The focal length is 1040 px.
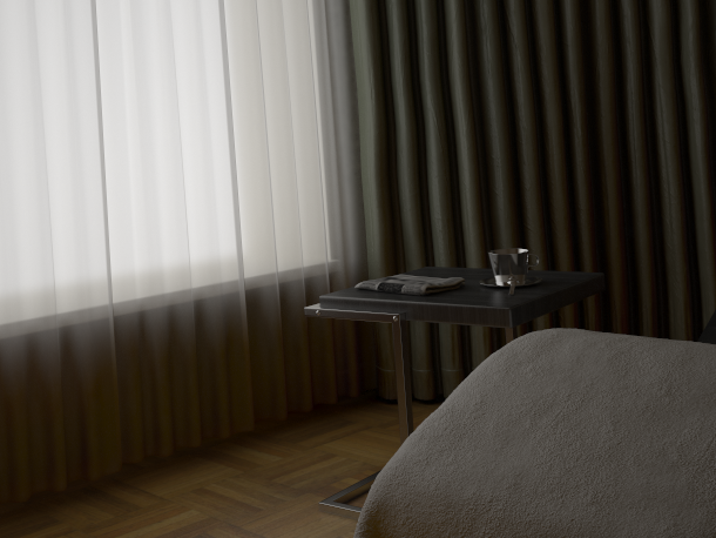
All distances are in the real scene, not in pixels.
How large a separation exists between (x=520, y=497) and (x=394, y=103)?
200cm

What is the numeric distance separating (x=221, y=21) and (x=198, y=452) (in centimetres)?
128

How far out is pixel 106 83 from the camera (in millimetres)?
2806

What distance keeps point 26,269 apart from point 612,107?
6.38 feet

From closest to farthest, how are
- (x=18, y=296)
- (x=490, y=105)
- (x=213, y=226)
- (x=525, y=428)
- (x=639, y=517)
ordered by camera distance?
1. (x=639, y=517)
2. (x=525, y=428)
3. (x=18, y=296)
4. (x=213, y=226)
5. (x=490, y=105)

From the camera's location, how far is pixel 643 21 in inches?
137

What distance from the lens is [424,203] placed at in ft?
11.5

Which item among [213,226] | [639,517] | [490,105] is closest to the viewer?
[639,517]

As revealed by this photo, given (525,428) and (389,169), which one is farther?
(389,169)

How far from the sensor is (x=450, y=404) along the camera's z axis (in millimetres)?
1879

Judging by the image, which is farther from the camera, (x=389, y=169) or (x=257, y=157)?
(x=389, y=169)

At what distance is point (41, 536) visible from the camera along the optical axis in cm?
256

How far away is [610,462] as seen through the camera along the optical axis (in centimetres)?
161

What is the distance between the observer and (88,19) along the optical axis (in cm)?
273

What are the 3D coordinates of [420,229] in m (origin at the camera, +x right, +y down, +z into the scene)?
(0.21, -0.13, 3.46)

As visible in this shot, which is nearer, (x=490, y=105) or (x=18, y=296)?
(x=18, y=296)

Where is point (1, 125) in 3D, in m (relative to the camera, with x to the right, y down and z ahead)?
(-0.91, -0.36, 2.56)

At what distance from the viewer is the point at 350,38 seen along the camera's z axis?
3459 millimetres

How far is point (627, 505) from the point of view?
1.52m

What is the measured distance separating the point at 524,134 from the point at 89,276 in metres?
1.49

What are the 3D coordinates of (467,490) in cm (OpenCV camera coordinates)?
(16, 33, 167)

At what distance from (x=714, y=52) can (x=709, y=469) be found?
2.25 meters

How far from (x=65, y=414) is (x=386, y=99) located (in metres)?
1.46
